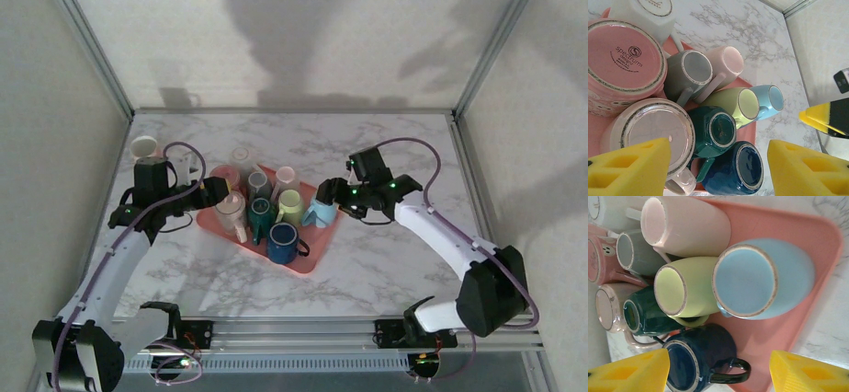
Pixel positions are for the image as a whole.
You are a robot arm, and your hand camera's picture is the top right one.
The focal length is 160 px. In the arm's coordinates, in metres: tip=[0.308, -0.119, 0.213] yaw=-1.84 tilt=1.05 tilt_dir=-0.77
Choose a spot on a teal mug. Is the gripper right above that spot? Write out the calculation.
Teal mug: at (716, 131)
Going straight down, the gripper lands at: (635, 150)
Error right in the image ≈ 0.067 m
Error up in the image ≈ 0.025 m
Image right, in the arm's axes = (cos(yaw), sin(yaw)) = (cos(-1.84), sin(-1.84)) = (-0.266, -0.964)
Image up, in the arm's axes = (-sin(yaw), cos(yaw)) = (0.964, -0.266)
Move = error right × image right + error up × image up = 0.067 × (-0.266, -0.964) + 0.025 × (0.964, -0.266) = (0.006, -0.071) m
Target = tip + move = (0.308, -0.119) + (0.006, -0.071) = (0.314, -0.190) m
Length of the move = √(0.006² + (-0.071)²) = 0.071 m
Lined up (within 0.02 m)? 0.071 ≥ 0.02, so no
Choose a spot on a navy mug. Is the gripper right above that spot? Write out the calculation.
Navy mug: at (740, 169)
Going straight down, the gripper lands at: (635, 150)
Error right in the image ≈ 0.131 m
Error up in the image ≈ -0.025 m
Image right, in the arm's axes = (cos(yaw), sin(yaw)) = (cos(-1.84), sin(-1.84)) = (-0.266, -0.964)
Image up, in the arm's axes = (-sin(yaw), cos(yaw)) = (0.964, -0.266)
Move = error right × image right + error up × image up = 0.131 × (-0.266, -0.964) + (-0.025) × (0.964, -0.266) = (-0.059, -0.120) m
Target = tip + move = (0.308, -0.119) + (-0.059, -0.120) = (0.249, -0.239) m
Length of the move = √((-0.059)² + (-0.120)²) = 0.134 m
Lined up (within 0.02 m)? 0.134 ≥ 0.02, so no
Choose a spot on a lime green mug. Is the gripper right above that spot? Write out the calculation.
Lime green mug: at (736, 104)
Going straight down, the gripper lands at: (635, 150)
Error right in the image ≈ 0.117 m
Error up in the image ≈ 0.074 m
Image right, in the arm's axes = (cos(yaw), sin(yaw)) = (cos(-1.84), sin(-1.84)) = (-0.266, -0.964)
Image up, in the arm's axes = (-sin(yaw), cos(yaw)) = (0.964, -0.266)
Move = error right × image right + error up × image up = 0.117 × (-0.266, -0.964) + 0.074 × (0.964, -0.266) = (0.040, -0.132) m
Target = tip + move = (0.308, -0.119) + (0.040, -0.132) = (0.348, -0.251) m
Length of the move = √(0.040² + (-0.132)²) = 0.138 m
Lined up (within 0.02 m)? 0.138 ≥ 0.02, so no
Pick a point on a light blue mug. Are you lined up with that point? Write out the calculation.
Light blue mug: at (769, 100)
Going straight down, the gripper lands at: (635, 150)
Error right in the image ≈ 0.206 m
Error up in the image ≈ 0.099 m
Image right, in the arm's axes = (cos(yaw), sin(yaw)) = (cos(-1.84), sin(-1.84)) = (-0.266, -0.964)
Image up, in the arm's axes = (-sin(yaw), cos(yaw)) = (0.964, -0.266)
Move = error right × image right + error up × image up = 0.206 × (-0.266, -0.964) + 0.099 × (0.964, -0.266) = (0.041, -0.225) m
Target = tip + move = (0.308, -0.119) + (0.041, -0.225) = (0.349, -0.344) m
Length of the move = √(0.041² + (-0.225)²) = 0.229 m
Lined up (within 0.02 m)? 0.229 ≥ 0.02, so no
